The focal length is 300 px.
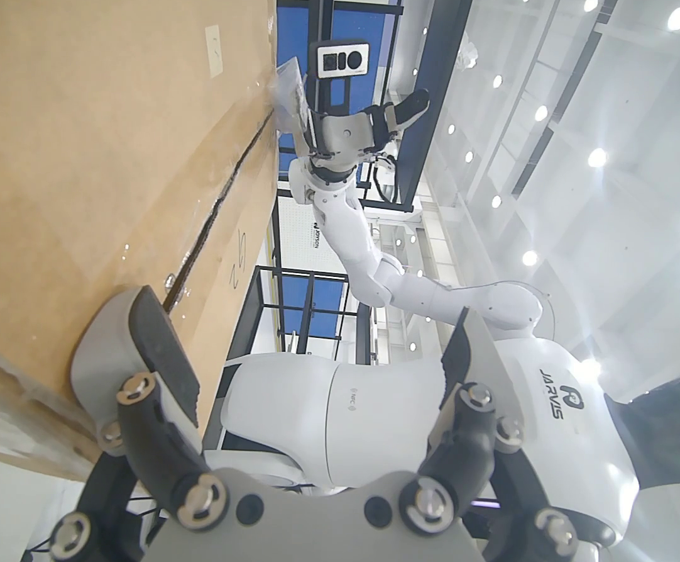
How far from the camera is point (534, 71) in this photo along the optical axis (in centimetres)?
481.8

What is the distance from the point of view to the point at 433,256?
565.4cm

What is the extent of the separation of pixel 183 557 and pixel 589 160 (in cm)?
564.4

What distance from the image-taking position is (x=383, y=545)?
49mm

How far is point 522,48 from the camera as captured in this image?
189.48 inches

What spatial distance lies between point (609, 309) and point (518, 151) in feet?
9.301

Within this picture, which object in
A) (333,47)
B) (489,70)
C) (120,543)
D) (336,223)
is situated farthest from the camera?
(489,70)

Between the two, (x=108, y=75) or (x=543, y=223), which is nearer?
(x=108, y=75)

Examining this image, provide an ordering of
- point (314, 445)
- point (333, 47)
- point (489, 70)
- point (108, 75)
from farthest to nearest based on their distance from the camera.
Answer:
point (489, 70) > point (314, 445) > point (333, 47) > point (108, 75)

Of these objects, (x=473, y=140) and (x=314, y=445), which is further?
(x=473, y=140)

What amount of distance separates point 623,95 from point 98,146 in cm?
566.1

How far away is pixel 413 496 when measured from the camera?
55 mm

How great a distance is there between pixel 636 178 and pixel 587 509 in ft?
16.595

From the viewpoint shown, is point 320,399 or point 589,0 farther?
point 589,0

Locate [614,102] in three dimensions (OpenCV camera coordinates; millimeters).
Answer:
(3509, -2270, 3902)

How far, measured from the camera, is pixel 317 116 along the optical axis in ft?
1.047

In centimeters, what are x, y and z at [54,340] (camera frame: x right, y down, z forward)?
(-7.7, 1.6, 7.1)

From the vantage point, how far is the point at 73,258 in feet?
0.249

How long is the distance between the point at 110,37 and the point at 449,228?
641.0cm

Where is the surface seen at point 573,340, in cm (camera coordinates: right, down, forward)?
(332.8, 84.8, 437.5)

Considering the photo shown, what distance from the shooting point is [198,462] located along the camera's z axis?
0.069m

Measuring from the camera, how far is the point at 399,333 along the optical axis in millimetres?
5234

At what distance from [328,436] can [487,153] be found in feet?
20.808
